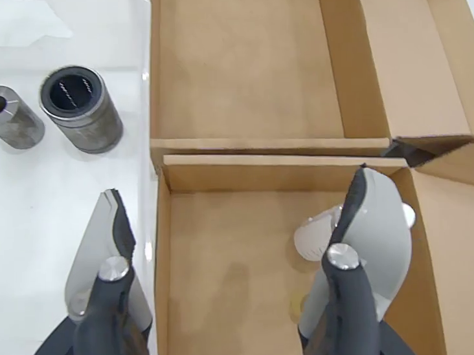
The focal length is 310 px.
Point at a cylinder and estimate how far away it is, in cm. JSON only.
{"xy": [92, 114], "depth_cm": 24.3}
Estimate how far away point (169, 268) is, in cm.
28.1
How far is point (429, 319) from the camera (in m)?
0.246
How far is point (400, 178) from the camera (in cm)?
27.7
